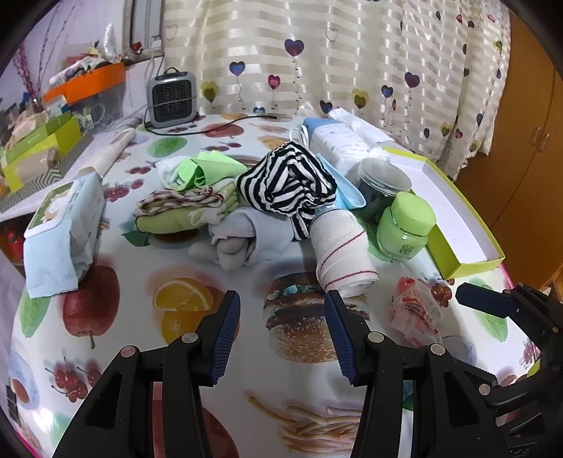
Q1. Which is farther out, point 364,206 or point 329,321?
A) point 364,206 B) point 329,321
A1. A) point 364,206

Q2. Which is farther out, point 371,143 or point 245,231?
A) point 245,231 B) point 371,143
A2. B) point 371,143

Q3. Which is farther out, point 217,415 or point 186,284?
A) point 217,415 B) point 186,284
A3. B) point 186,284

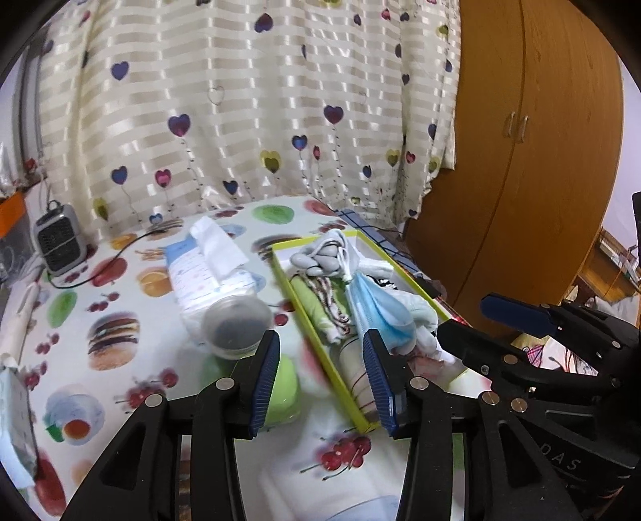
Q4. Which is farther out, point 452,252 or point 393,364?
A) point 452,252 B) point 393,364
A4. A) point 452,252

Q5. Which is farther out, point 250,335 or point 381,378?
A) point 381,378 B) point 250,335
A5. B) point 250,335

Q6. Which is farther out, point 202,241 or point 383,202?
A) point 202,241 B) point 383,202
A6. B) point 383,202

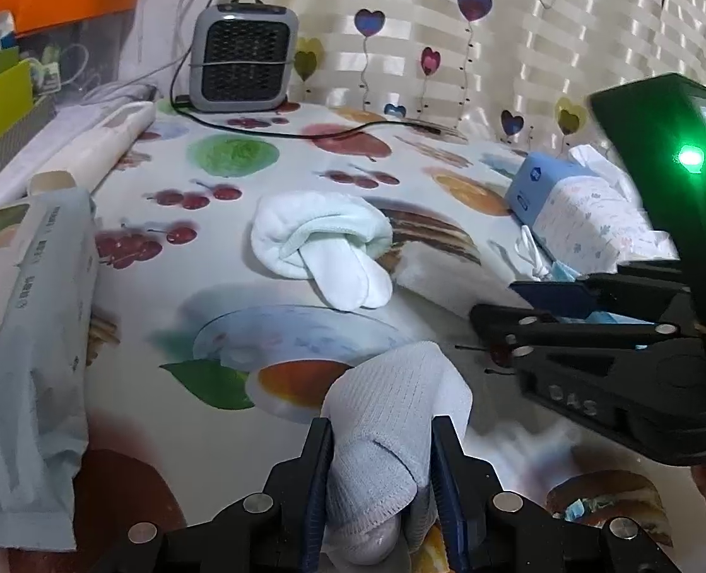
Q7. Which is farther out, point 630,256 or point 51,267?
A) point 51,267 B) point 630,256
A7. B) point 630,256

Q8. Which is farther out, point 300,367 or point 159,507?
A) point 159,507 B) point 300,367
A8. B) point 300,367

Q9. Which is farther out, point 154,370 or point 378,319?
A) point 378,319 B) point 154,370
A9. A) point 378,319

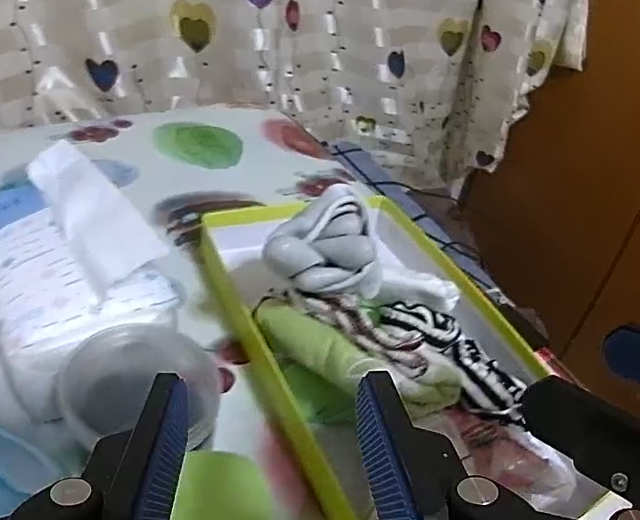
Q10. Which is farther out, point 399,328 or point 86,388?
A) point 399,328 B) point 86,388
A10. A) point 399,328

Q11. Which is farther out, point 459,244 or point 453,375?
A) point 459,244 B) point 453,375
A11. A) point 459,244

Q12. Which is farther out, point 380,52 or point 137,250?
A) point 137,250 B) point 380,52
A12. B) point 380,52

